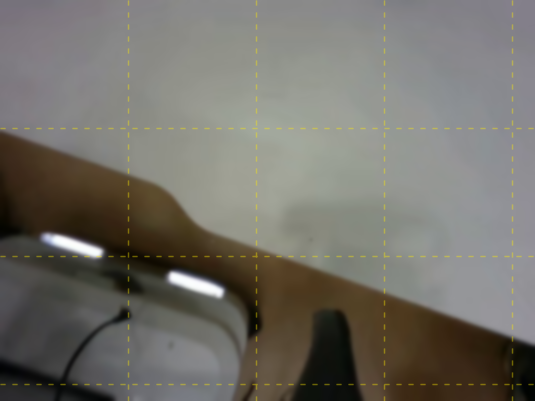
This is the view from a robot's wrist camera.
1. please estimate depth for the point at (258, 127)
about 46.7 cm
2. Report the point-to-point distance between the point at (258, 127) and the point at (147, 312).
about 19.0 cm
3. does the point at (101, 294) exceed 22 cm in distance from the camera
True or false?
true
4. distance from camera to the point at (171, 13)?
about 46.1 cm
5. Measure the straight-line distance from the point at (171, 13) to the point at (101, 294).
about 25.7 cm
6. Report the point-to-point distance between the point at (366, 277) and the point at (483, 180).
about 13.8 cm
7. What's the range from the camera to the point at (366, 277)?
about 47.2 cm
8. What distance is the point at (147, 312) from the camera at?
about 43.4 cm
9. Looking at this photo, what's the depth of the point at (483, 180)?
about 46.6 cm
